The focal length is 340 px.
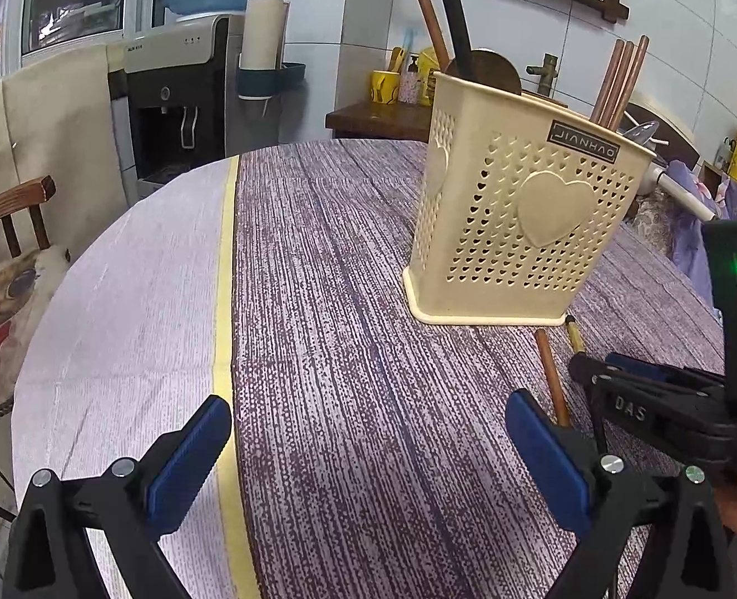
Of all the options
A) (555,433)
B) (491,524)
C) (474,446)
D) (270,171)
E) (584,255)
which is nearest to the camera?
(555,433)

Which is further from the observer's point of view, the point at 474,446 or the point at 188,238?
the point at 188,238

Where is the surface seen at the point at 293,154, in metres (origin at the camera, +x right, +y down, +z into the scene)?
(-0.107, -0.208, 0.450)

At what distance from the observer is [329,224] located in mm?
313

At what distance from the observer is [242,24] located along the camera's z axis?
0.499m

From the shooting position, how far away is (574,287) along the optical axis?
0.219 metres

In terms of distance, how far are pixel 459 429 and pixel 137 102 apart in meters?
0.920

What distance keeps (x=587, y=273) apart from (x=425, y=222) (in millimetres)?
127

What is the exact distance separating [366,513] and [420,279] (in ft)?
0.481

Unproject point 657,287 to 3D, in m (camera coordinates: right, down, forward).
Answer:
(0.368, -0.015, 0.319)

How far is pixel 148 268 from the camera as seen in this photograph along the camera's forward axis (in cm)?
23.3

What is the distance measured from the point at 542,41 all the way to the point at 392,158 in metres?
0.860

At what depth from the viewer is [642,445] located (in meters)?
0.160

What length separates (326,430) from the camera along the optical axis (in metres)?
0.162

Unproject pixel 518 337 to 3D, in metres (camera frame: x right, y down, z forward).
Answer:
(0.107, 0.028, 0.226)

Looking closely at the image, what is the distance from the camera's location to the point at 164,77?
52.9cm

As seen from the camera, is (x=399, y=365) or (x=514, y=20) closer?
(x=399, y=365)

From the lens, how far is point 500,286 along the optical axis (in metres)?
0.213

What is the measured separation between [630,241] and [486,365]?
1.330 feet

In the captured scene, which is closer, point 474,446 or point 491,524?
point 491,524

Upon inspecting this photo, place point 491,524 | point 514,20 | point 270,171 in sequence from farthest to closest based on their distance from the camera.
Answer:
point 514,20, point 270,171, point 491,524

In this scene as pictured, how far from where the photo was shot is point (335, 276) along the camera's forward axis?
0.835ft

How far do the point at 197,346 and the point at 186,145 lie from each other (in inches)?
27.04
